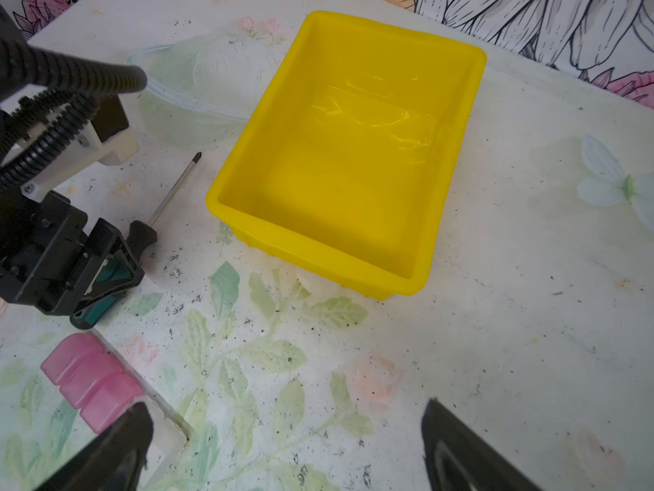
Wrist camera up/down from the tool axis toward the yellow bin at 330,190:
up
the yellow bin at 330,190 sideways correction:
right 5.0cm
EE-frame vertical error the thin shaft at 169,197:
up 0.7cm
the screwdriver at 142,236 left/right from fingers:
left 14.5cm
